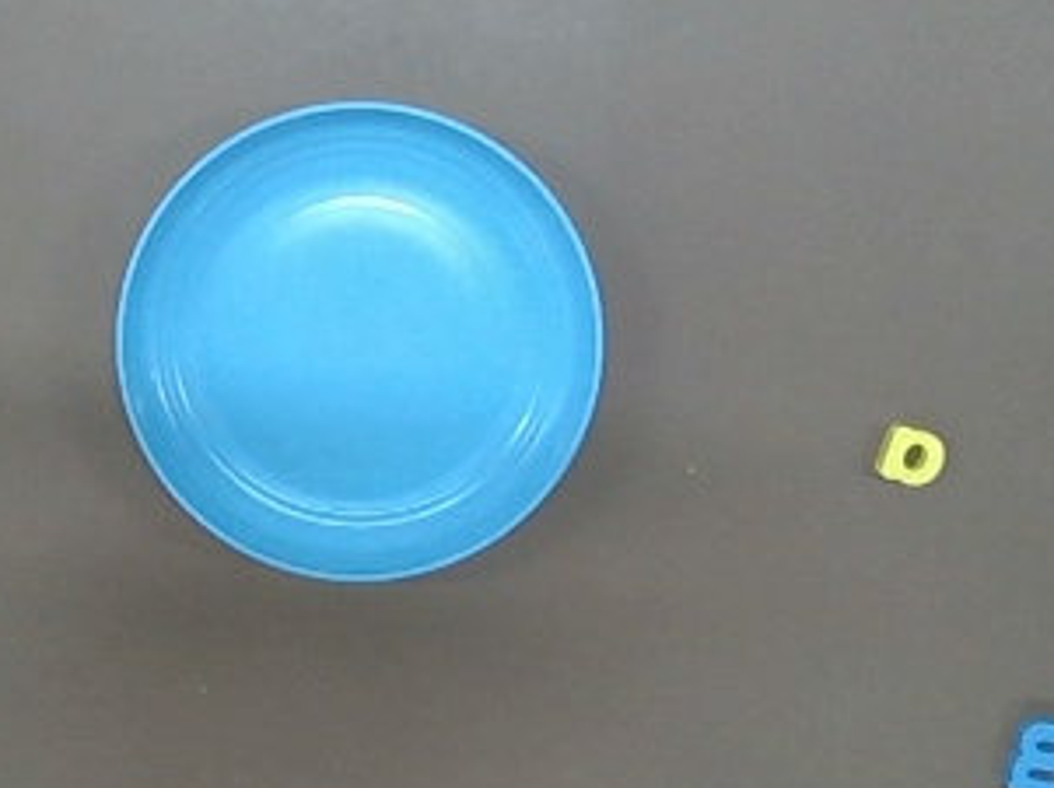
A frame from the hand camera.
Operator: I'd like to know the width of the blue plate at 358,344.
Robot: Roughly 19.7 centimetres.
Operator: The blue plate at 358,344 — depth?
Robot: The camera is 56.9 centimetres from the blue plate at 358,344.
